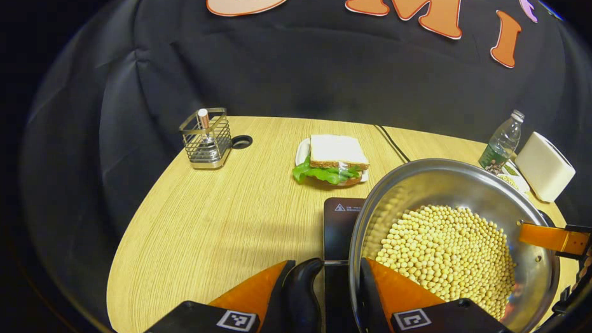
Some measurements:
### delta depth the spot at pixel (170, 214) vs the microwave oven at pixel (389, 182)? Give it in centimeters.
I can't spot any microwave oven.

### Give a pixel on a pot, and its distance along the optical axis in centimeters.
(456, 240), 13.9 cm

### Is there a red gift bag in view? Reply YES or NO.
NO

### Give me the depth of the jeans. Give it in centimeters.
This photo doesn't show any jeans.

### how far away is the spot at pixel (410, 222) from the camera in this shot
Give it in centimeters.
about 16.0 cm

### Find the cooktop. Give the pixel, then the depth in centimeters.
(342, 226), 18.6 cm

